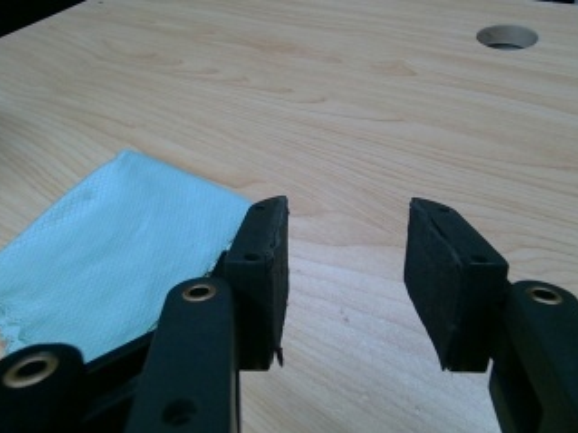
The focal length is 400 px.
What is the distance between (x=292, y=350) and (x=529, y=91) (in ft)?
0.811

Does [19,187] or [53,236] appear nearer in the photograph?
[53,236]

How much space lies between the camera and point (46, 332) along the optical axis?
201 millimetres

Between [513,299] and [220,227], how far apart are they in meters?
0.179

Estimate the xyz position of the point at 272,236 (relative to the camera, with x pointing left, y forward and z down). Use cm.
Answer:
(0.3, 8.2, 0.4)

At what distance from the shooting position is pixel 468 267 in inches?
2.70

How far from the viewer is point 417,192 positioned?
0.222 m

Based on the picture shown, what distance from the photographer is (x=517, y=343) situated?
6.2 centimetres

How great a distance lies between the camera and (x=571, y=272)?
0.172 m

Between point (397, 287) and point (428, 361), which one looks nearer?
point (428, 361)

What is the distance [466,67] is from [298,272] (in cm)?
22.7

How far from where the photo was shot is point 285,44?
1.254 feet

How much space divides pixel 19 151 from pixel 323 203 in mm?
255

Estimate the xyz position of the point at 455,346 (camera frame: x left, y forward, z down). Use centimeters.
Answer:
(-3.2, 7.4, 2.5)

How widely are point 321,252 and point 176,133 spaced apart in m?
0.165

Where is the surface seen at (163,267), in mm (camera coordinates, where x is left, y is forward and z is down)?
(66, 216, 27)

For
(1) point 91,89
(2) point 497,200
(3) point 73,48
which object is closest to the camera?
(2) point 497,200

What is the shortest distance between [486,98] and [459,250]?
246 millimetres

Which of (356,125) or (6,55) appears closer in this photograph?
(356,125)

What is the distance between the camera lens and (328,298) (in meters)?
0.186

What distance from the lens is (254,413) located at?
0.514ft

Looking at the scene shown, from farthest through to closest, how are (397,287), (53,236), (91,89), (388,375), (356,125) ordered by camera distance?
(91,89) > (356,125) > (53,236) > (397,287) > (388,375)

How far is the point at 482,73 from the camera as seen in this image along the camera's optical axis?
0.968 feet
